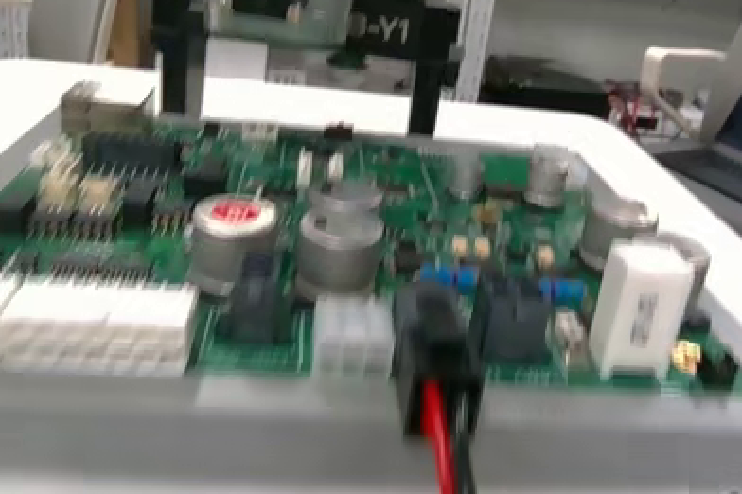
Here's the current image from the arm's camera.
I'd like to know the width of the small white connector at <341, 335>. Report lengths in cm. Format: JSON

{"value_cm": 1.5}

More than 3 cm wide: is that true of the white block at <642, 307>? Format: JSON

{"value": false}

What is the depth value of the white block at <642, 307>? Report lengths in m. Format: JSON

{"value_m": 0.145}

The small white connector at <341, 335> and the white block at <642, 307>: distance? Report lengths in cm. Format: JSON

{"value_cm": 5.9}

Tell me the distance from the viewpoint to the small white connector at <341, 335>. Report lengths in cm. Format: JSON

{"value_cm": 13.7}

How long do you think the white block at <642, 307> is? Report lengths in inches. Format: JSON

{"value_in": 1.0}

